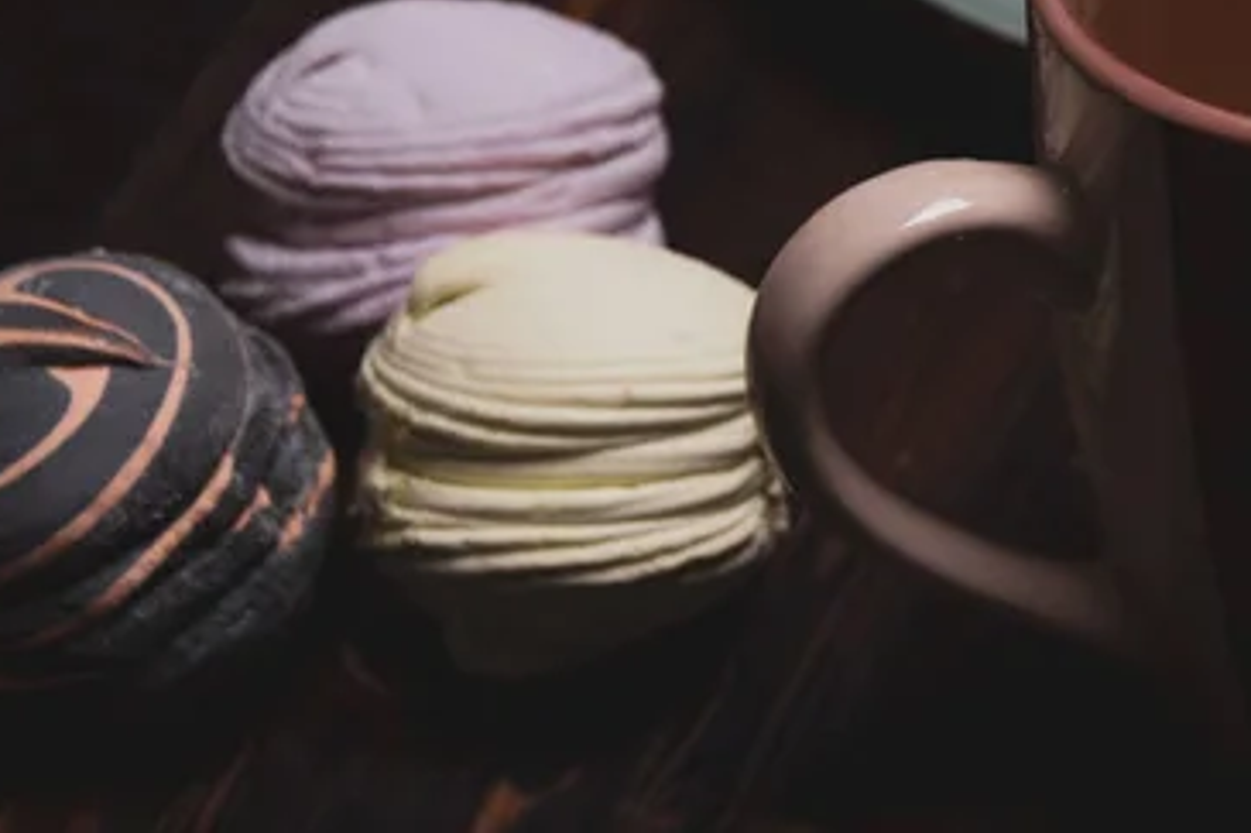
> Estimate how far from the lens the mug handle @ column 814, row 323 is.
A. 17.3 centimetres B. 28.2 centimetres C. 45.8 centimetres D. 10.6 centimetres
C
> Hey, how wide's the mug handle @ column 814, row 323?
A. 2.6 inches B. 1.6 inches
B
